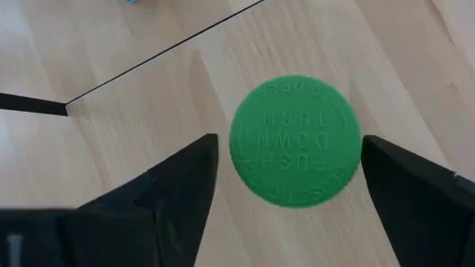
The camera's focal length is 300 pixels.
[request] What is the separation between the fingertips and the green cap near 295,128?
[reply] 0.012 metres
